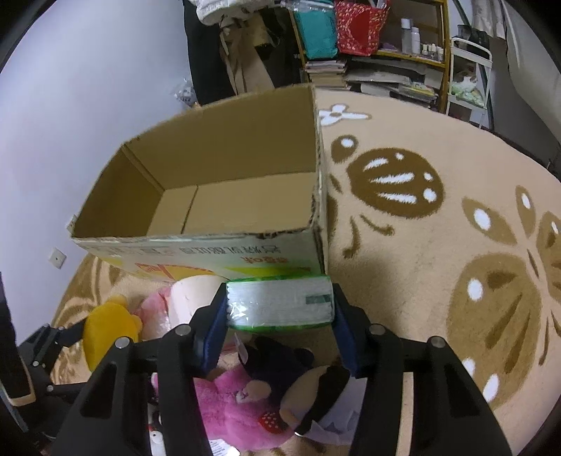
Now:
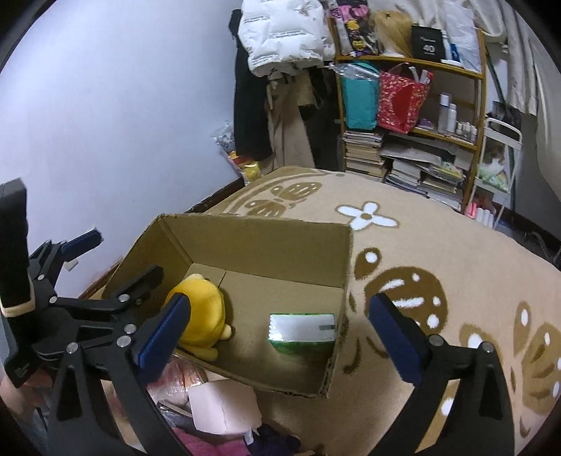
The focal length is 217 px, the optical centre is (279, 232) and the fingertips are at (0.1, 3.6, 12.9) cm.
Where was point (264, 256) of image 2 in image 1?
[230, 150]
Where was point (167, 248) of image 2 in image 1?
[136, 178]
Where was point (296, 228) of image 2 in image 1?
[255, 101]
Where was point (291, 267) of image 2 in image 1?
[261, 154]
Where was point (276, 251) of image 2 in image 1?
[241, 138]
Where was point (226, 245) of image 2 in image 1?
[191, 151]
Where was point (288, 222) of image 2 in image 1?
[245, 98]
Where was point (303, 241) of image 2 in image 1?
[266, 115]
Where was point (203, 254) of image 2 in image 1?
[171, 175]
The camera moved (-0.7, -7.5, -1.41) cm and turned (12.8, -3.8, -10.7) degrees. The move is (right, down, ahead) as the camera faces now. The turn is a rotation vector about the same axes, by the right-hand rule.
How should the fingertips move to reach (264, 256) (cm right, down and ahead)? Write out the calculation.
Same point in image 1: (230, 150)
Lens distortion: too large to triangulate
Estimated depth ≈ 25.6 cm
Right of the camera = (x - centre x) × depth / focal length = (264 - 279) × 25.6 / 217 = -1.8 cm
Down from the camera = (y - centre y) × depth / focal length = (256 - 232) × 25.6 / 217 = 2.8 cm
Offset = (right, down, depth) - fingertips = (-1.8, 2.8, 25.6) - (0.1, 3.6, 12.9) = (-1.9, -0.8, 12.7) cm
Would the fingertips close on that exact spot? no
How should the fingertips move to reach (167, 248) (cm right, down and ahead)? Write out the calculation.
Same point in image 1: (136, 178)
Lens distortion: too large to triangulate
Estimated depth ≈ 28.0 cm
Right of the camera ≈ -16.1 cm
Down from the camera ≈ 2.3 cm
Offset = (right, down, depth) - fingertips = (-16.1, 2.3, 28.0) - (0.1, 3.6, 12.9) = (-16.2, -1.3, 15.1) cm
Would the fingertips close on that exact spot? no
